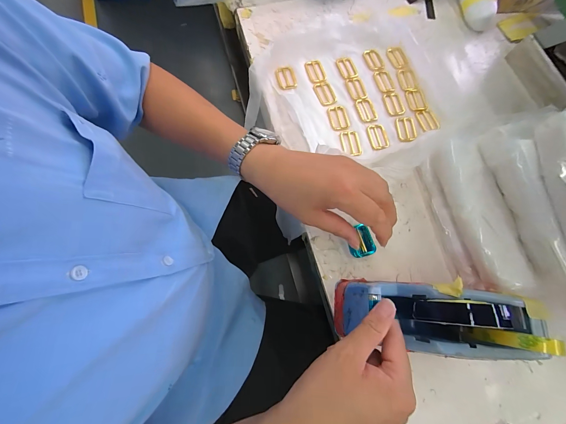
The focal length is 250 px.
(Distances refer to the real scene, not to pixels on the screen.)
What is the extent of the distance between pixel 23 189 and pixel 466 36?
0.701m

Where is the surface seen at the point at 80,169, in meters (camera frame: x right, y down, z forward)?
(-0.156, -0.033, 0.194)

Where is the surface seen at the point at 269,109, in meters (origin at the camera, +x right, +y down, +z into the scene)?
(-0.022, -0.174, 0.426)

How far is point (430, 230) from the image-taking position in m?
0.380

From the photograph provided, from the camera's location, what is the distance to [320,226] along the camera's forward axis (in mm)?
283

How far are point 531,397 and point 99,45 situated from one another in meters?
0.666

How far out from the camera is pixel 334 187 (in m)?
0.240

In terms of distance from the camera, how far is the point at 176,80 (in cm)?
34.3

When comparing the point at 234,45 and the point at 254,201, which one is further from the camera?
the point at 234,45

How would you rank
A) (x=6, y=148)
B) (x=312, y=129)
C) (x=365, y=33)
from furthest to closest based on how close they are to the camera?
1. (x=365, y=33)
2. (x=312, y=129)
3. (x=6, y=148)

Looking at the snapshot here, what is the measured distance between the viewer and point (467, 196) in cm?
32.7

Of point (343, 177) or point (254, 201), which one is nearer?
point (343, 177)

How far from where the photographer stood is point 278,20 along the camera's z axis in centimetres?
48.7

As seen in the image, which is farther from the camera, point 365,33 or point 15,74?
point 365,33

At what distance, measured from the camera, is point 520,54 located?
1.502 ft

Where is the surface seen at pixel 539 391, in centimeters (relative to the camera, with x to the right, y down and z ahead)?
(32.5, 22.8, 31.9)

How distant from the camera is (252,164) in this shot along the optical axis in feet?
0.920

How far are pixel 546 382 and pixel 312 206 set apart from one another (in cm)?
38.5

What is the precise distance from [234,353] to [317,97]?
448 millimetres

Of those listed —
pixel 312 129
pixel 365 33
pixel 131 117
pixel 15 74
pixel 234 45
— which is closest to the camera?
pixel 15 74

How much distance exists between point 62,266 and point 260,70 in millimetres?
403

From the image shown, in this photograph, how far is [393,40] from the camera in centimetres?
47.2

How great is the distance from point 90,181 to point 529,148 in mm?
438
